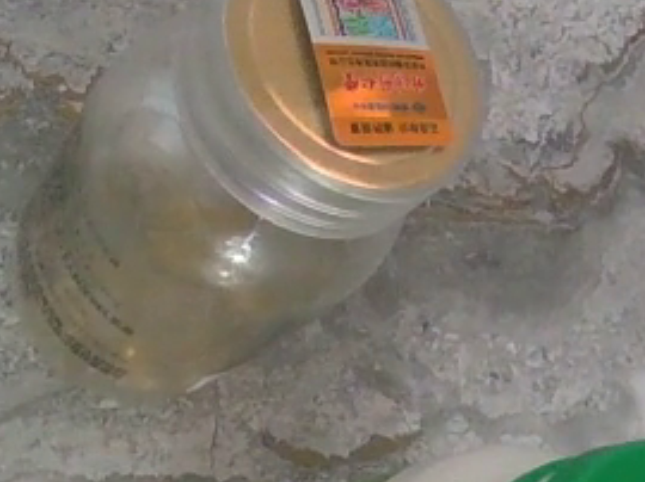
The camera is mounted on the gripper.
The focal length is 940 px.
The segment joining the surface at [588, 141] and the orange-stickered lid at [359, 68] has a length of 180 mm.
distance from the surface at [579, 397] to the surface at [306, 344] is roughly 80 mm
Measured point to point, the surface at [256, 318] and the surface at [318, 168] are 37 mm apart.
